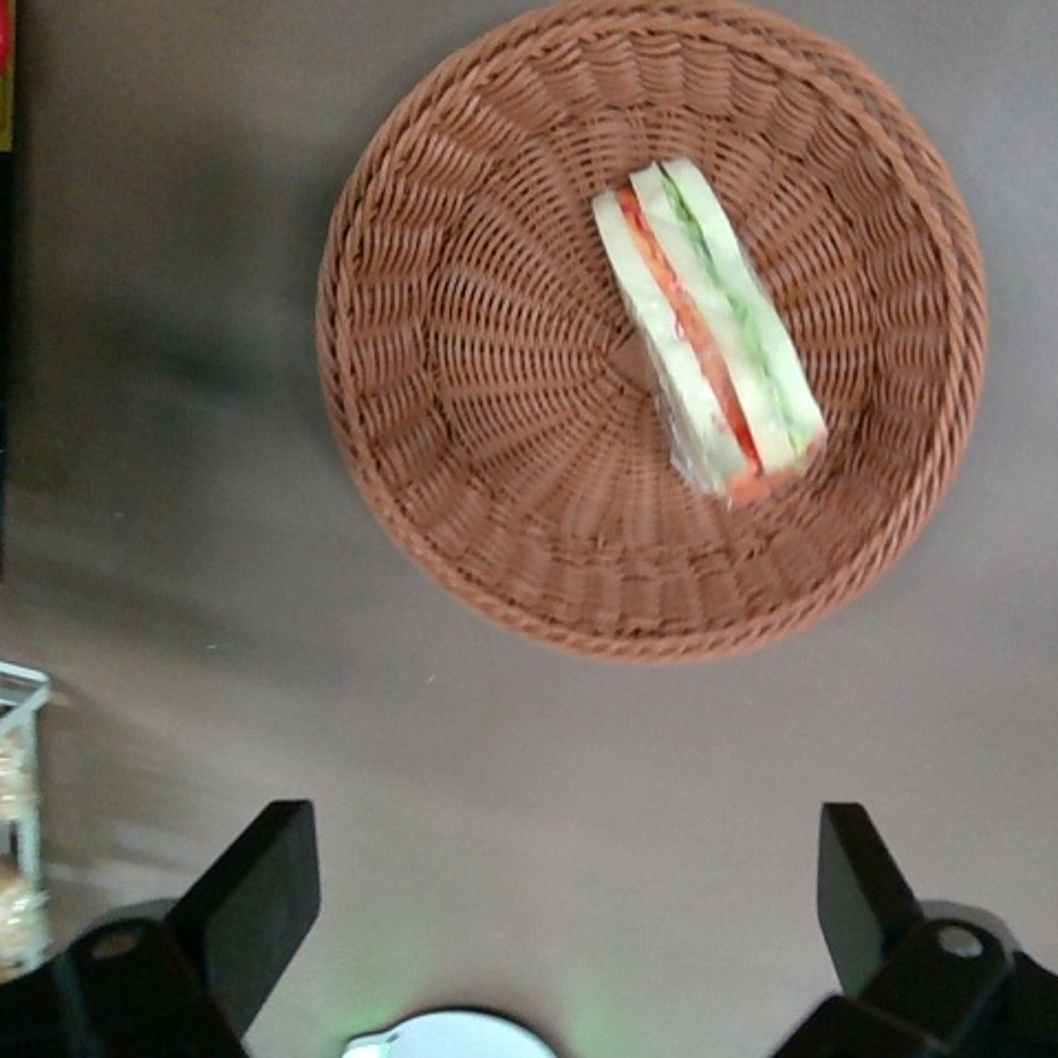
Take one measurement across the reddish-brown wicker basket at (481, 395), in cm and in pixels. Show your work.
Real span ≈ 28.9 cm
Edges: (318, 330), (986, 330)
Apparent span = 986 - 318 = 668 px
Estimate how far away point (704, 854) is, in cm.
55.9
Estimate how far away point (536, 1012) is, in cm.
63.2
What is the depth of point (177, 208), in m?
0.412
